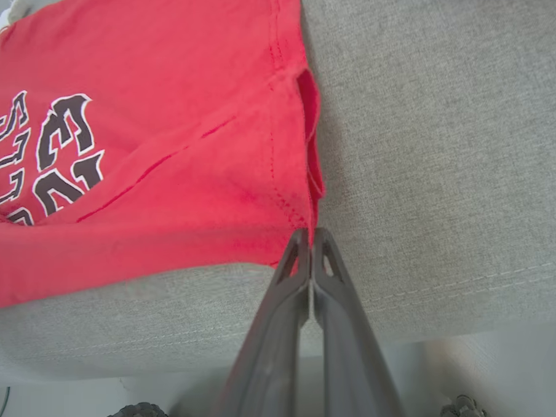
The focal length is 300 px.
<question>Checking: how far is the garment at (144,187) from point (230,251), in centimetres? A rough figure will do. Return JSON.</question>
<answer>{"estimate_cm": 7}</answer>
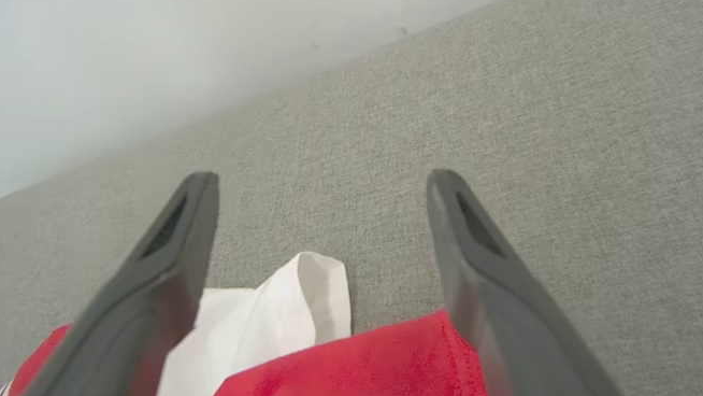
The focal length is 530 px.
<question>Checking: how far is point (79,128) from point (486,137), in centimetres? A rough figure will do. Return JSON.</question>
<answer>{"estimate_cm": 56}</answer>
